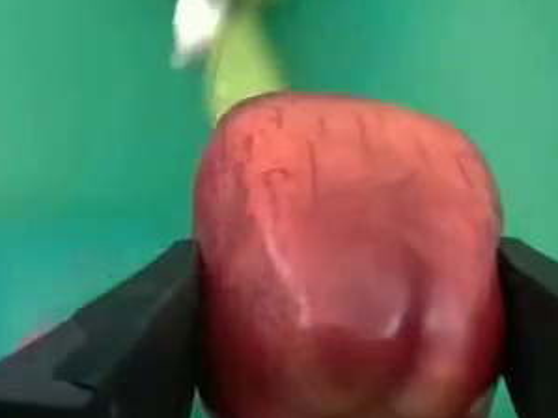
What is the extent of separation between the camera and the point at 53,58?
1.233ft

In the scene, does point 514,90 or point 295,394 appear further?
point 514,90

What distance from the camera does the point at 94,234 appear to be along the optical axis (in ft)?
1.200

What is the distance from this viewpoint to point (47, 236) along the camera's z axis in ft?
1.221

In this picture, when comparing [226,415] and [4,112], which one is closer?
[226,415]

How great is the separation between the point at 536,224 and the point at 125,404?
29.0 centimetres

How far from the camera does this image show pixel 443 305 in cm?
8.5

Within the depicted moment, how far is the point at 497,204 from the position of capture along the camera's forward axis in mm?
101

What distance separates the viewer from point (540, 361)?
0.275 ft

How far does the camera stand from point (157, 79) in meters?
0.360

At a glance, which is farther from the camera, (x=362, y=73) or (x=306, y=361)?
(x=362, y=73)

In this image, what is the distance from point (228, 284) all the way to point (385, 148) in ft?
0.110

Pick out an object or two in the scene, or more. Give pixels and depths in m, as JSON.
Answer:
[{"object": "round red fruit", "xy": [346, 295], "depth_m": 0.083}]

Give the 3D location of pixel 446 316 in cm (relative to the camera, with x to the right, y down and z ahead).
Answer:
(2.3, 1.5, 8.4)

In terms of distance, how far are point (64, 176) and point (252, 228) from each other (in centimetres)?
30.9

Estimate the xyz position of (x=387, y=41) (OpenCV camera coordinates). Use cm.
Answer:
(6.1, -9.3, 33.1)

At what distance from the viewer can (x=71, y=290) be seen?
36.7 centimetres
